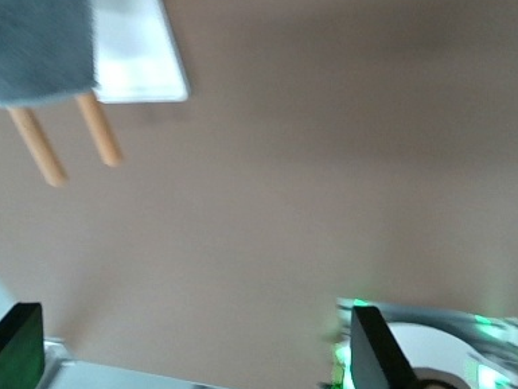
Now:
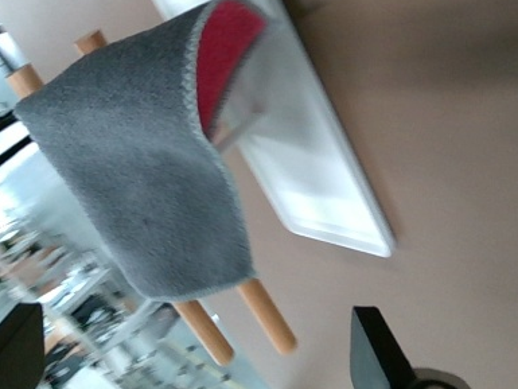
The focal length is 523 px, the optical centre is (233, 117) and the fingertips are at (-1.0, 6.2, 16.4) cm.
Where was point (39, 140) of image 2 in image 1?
out of view
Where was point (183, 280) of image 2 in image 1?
[40, 84]
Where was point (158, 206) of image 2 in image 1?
[28, 10]
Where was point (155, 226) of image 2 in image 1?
[23, 30]
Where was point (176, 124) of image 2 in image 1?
out of view
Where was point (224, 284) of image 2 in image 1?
[72, 90]
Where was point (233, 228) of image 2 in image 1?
[86, 38]
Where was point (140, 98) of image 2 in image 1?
out of view
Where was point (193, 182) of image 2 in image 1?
out of view
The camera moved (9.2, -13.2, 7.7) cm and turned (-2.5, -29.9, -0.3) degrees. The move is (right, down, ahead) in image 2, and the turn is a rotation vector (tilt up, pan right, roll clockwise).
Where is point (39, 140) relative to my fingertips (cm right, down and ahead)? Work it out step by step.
Match in image 1: out of view, so can't triangulate
Estimated depth: about 27.3 cm
Right of the camera = (x - centre x) * depth / focal length = (39 - 233) * 27.3 / 523 = -10.1 cm
Down from the camera = (y - centre y) * depth / focal length = (140 - 117) * 27.3 / 523 = 1.2 cm
Offset = (right, down, depth) - fingertips = (-10.1, 1.2, 27.3) - (-1.0, 6.2, 16.4) = (-9.1, -5.0, 10.9) cm
Between the fingers? no
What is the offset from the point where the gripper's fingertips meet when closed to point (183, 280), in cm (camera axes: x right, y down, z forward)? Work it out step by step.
Match in image 1: (40, 84)
Lens distortion: small
Corrected for the turn = (40, 84) rotated by (2.5, 29.9, 0.3) degrees = (322, 62)
Shift in y = 62 - 280 = -218 px
Pixels from centre = 62 - 117 = -55 px
Depth = (focal length * move down - pixels from centre * move ahead) / shift = (523 * (-13.2) - (-55) * 7.7) / (-218) = (-6903.6 - (-423.5)) / (-218) = -6480.1 / (-218) = 29.7 cm
Right of the camera = (x - centre x) * depth / focal length = (183 - 233) * 29.7 / 523 = -2.8 cm
Down from the camera = (y - centre y) * depth / focal length = (280 - 117) * 29.7 / 523 = 9.3 cm
Offset = (right, down, depth) - fingertips = (-2.8, 9.3, 29.7) - (-1.0, 6.2, 16.4) = (-1.8, 3.1, 13.3) cm
Between the fingers? no
